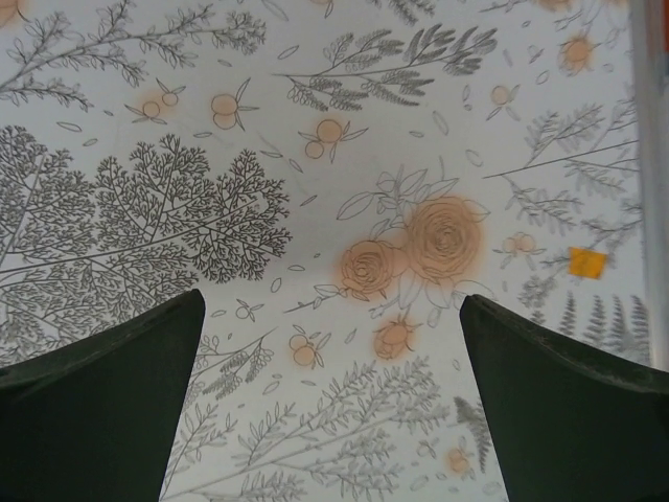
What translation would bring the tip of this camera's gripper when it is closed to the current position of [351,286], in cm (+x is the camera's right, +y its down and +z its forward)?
(0.9, -0.1, 5.1)

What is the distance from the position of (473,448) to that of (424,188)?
0.144m

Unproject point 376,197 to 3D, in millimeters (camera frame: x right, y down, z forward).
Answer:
(19, -25, 198)

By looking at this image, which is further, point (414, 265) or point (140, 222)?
point (414, 265)

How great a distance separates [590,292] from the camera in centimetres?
22.9

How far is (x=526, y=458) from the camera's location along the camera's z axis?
0.326 feet

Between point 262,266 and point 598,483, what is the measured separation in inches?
5.78

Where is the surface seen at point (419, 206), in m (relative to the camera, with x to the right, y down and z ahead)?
(0.041, -0.021, 0.203)

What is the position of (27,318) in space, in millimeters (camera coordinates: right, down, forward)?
(-131, 29, 173)

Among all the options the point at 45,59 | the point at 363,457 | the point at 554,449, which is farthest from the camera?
the point at 363,457

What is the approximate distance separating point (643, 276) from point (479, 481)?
0.494ft

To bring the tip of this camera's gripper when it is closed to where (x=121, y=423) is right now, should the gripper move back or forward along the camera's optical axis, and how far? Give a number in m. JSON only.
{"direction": "back", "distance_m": 0.055}

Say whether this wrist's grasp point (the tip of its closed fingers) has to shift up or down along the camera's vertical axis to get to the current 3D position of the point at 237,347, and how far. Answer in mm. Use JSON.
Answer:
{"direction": "down", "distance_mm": 27}

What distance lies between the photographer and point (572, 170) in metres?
0.218

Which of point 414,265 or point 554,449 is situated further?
point 414,265

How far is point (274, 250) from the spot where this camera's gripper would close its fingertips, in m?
0.053

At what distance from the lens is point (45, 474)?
0.071 meters

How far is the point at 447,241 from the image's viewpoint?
20.8 centimetres

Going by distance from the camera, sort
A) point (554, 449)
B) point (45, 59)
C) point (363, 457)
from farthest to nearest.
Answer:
1. point (363, 457)
2. point (45, 59)
3. point (554, 449)

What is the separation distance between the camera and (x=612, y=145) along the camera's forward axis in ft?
0.727

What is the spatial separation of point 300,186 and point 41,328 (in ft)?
0.420

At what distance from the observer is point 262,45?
0.180m

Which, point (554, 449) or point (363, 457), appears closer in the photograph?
point (554, 449)

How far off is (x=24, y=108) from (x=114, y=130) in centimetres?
3.4

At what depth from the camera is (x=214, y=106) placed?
0.588 ft

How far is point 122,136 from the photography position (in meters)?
0.173

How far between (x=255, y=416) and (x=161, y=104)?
149 millimetres
